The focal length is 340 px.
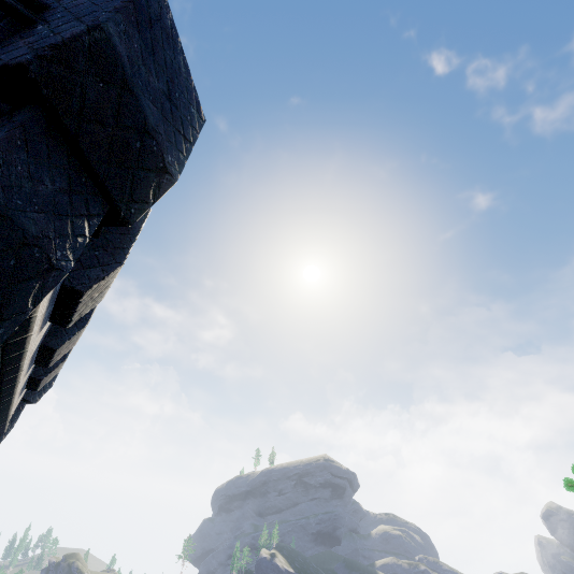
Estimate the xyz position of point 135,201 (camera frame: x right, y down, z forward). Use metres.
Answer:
(-1.37, -0.77, 3.02)

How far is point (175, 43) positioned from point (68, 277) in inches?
114

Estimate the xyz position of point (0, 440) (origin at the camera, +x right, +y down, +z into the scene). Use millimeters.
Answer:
(-7808, 4142, 8946)

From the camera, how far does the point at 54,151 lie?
2310mm

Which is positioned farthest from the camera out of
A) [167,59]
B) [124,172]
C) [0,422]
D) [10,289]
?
[0,422]

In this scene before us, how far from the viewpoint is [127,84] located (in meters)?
2.61

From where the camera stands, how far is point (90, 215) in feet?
8.74

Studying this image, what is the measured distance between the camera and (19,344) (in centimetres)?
323

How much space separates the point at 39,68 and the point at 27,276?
1.31 meters

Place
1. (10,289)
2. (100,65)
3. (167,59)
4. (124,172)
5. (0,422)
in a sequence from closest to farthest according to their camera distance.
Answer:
(10,289), (100,65), (124,172), (167,59), (0,422)

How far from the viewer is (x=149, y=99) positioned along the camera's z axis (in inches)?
113

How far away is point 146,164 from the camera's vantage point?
9.83 ft

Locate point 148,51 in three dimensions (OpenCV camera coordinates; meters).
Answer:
(-1.18, -2.00, 2.84)

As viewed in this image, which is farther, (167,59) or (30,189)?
(167,59)

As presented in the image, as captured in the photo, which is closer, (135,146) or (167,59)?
(135,146)

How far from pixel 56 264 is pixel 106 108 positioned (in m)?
1.24

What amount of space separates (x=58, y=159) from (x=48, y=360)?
5.50 m

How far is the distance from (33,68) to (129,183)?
990 mm

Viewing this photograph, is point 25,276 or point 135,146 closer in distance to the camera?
point 25,276

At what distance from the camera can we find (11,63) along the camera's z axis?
6.63 ft

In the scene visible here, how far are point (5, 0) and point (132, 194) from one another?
157cm

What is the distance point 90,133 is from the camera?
247 centimetres

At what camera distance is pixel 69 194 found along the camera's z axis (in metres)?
2.45
